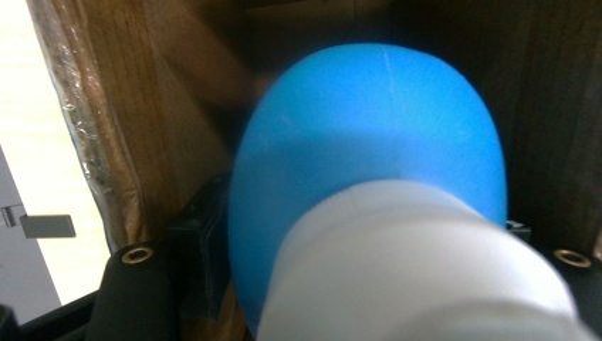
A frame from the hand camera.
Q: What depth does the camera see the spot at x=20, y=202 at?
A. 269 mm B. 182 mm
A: A.
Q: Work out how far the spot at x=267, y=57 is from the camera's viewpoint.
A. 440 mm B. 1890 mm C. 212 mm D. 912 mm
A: C.
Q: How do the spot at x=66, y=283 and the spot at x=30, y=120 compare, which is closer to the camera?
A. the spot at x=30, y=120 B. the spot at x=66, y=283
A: A.
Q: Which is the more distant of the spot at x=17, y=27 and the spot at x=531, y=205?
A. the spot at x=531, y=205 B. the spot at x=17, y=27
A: B.
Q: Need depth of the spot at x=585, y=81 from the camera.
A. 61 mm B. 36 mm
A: A.
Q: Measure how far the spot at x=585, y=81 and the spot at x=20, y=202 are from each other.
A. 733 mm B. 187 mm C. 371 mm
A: C.
